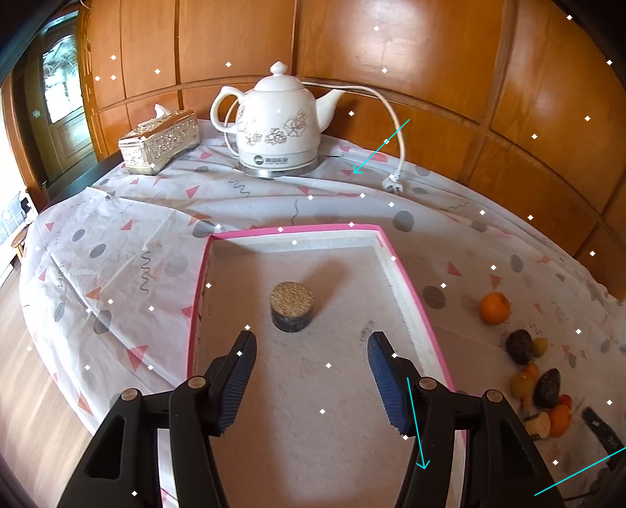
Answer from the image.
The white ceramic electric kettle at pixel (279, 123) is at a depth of 12 in.
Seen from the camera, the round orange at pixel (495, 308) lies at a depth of 8 in.
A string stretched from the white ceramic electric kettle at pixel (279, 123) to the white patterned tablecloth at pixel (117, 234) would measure 12 in.
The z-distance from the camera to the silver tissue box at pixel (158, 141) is 14 in.
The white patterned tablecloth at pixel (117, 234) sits 11 in from the camera.
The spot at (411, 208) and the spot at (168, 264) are 13 in apart.
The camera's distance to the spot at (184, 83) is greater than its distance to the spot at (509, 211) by 4 in.
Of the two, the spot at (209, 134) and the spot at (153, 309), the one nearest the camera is the spot at (153, 309).
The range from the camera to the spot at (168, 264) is 10 in.
